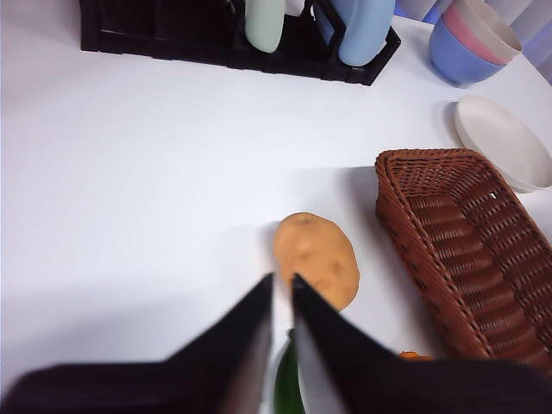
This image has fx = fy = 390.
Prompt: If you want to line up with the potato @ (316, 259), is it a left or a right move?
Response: To grasp the potato @ (316, 259), the jaws have to slide right.

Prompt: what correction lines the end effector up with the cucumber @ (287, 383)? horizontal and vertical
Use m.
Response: To face the cucumber @ (287, 383) head-on, the hand should translate 0.004 meters right and 0.152 meters down.

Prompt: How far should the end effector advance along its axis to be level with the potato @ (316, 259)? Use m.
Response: The gripper's remaining advance to be level with the potato @ (316, 259) is 0.164 meters.

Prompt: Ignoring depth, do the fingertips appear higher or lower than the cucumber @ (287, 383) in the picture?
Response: The fingertips are higher in the picture.

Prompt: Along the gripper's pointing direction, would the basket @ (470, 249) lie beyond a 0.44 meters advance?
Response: no

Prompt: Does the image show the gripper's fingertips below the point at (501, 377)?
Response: No.

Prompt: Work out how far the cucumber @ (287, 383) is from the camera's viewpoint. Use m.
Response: From where the picture was taken, the cucumber @ (287, 383) is about 0.291 meters away.

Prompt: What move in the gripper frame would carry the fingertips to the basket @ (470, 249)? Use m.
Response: The hand-frame displacement from the fingertips to the basket @ (470, 249) is 0.211 meters right, 0.127 meters down and 0.282 meters forward.

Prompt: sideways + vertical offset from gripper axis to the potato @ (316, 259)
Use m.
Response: To line the gripper up with the potato @ (316, 259) in its own frame, it should move 0.028 meters right and 0.077 meters down.

